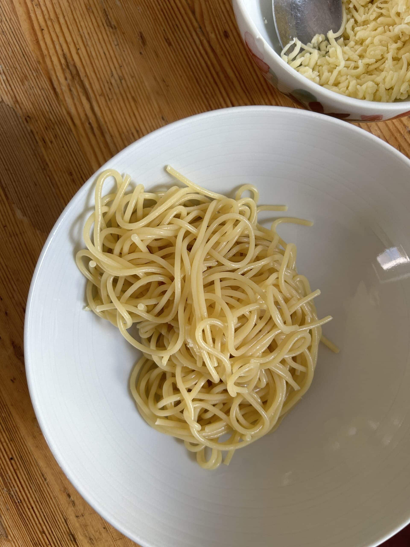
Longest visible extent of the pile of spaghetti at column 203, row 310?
0.160 metres

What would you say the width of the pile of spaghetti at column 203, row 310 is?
0.114 metres

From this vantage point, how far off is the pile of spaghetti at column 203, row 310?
0.288 metres

